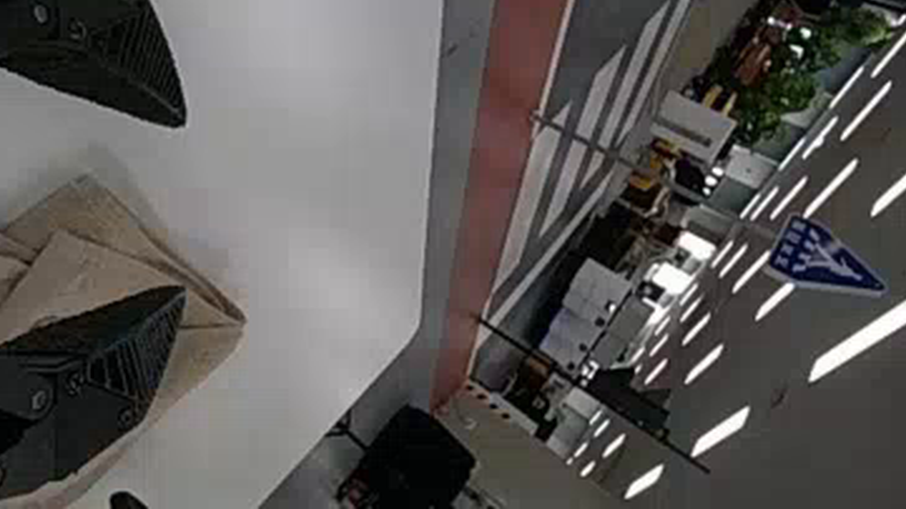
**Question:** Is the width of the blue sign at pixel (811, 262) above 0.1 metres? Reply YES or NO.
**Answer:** YES.

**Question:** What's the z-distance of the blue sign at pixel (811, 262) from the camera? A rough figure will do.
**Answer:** About 2.5 metres.

